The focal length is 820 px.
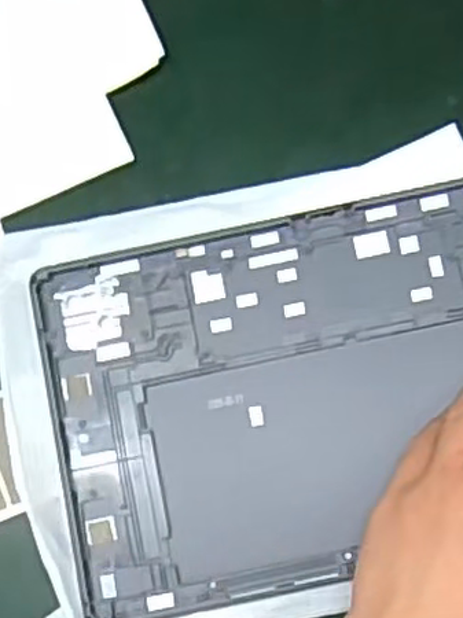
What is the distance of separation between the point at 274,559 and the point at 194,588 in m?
0.038

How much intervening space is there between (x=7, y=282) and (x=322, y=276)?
0.146 metres

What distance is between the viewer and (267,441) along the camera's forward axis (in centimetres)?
37.1

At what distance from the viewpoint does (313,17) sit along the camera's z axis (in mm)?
425

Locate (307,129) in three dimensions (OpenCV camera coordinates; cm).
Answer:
(3.8, -8.6, 41.3)

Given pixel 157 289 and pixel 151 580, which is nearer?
pixel 151 580

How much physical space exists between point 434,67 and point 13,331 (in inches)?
9.33

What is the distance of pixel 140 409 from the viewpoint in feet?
1.250

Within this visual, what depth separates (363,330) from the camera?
0.375m

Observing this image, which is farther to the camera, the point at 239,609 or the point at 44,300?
the point at 44,300

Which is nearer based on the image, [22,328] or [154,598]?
[154,598]

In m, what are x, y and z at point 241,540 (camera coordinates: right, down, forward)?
(0.004, 0.104, 0.359)

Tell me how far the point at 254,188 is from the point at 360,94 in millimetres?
71

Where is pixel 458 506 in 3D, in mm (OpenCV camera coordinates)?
(84, 73, 291)

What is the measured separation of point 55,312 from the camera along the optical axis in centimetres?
39.8

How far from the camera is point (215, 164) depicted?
414mm

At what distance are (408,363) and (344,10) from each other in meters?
0.180

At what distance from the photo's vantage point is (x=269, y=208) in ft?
1.303

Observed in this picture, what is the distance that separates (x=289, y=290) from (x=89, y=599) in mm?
166

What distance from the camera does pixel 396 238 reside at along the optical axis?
0.385 meters

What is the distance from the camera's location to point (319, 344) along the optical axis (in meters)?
0.377
